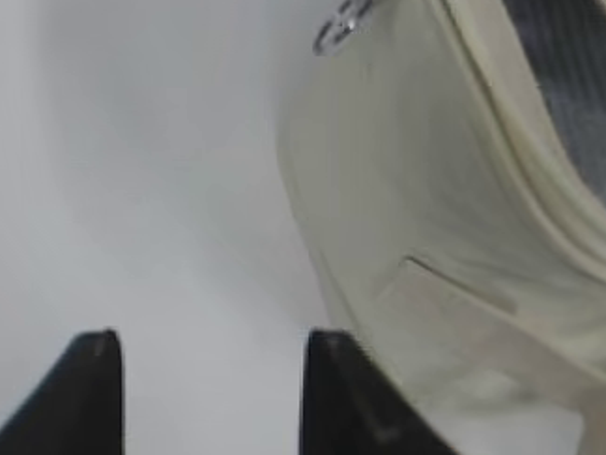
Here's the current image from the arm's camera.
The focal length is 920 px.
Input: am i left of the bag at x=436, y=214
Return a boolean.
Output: True
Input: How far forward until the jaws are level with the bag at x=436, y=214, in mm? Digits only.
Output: 154
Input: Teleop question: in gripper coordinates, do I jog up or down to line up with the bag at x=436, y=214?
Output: down
